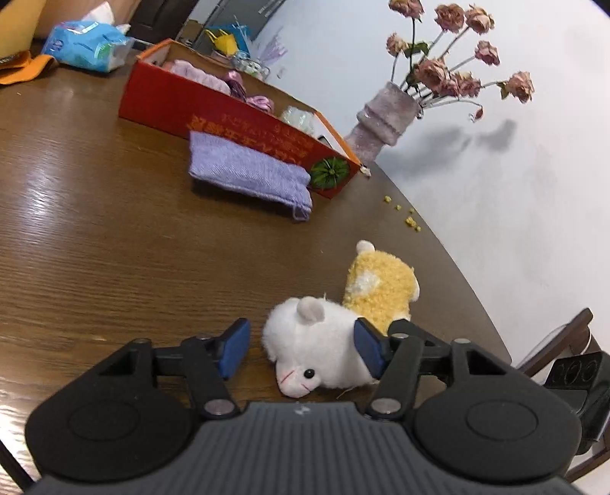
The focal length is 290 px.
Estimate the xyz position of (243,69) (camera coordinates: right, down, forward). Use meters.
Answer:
(-0.421, -1.300, 1.665)

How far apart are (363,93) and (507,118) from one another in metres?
0.656

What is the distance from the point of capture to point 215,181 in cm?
23.7

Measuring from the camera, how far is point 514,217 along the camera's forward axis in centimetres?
57.9

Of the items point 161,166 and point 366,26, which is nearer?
point 161,166

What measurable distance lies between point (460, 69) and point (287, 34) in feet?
5.477

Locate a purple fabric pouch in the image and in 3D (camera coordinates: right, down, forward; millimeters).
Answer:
(248, 171), at (-52, -77, 257)

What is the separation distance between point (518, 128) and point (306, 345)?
83.2 cm

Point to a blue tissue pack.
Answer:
(88, 46)

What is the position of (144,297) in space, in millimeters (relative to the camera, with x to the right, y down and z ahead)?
(-94, 25, 148)

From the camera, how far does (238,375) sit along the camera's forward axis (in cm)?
15.3

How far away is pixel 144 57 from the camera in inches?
8.51

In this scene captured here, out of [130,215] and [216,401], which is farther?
[130,215]

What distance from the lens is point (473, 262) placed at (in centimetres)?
66.1

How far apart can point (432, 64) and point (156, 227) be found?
1.949ft

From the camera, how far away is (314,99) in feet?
4.378

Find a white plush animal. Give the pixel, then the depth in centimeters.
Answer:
(320, 347), 15.2 centimeters

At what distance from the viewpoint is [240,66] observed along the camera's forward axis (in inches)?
66.79

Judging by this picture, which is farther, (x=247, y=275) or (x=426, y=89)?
(x=426, y=89)

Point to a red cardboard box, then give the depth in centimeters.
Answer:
[229, 118], 28.2 centimeters

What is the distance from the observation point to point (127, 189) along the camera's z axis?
191mm

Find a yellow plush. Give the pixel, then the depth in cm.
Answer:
[378, 289], 19.7 cm
